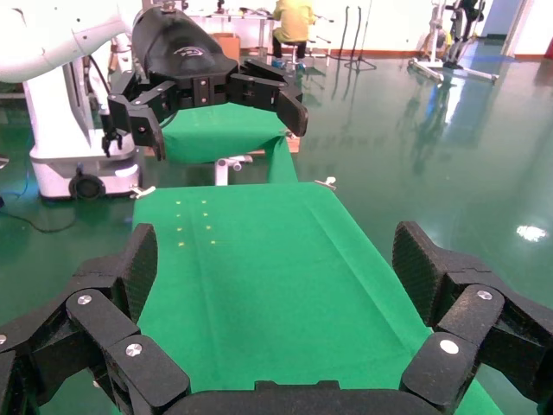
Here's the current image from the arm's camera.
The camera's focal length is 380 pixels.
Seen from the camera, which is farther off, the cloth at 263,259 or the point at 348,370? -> cloth at 263,259
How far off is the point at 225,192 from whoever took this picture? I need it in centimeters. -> 104.0
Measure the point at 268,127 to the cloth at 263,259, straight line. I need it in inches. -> 28.8
